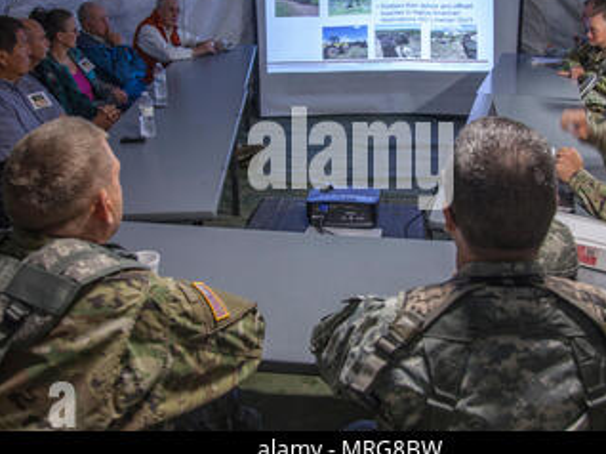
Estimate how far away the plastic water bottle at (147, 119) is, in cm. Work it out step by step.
Edge pixels: (144, 92), (148, 139)
Actual span ~ 23.8 cm
Span in pixels = sqrt((148 - 144)**2 + (139 - 92)**2) = 47 px
Focal length ~ 630 px
Depth = focal length * actual span / span in pixels = 630 * 23.8 / 47 = 319.0 cm
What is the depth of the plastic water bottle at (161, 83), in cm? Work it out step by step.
Edge pixels: (158, 65), (161, 107)
Actual span ~ 25.4 cm
Span in pixels = sqrt((161 - 158)**2 + (107 - 65)**2) = 42 px
Depth = focal length * actual span / span in pixels = 630 * 25.4 / 42 = 381.0 cm
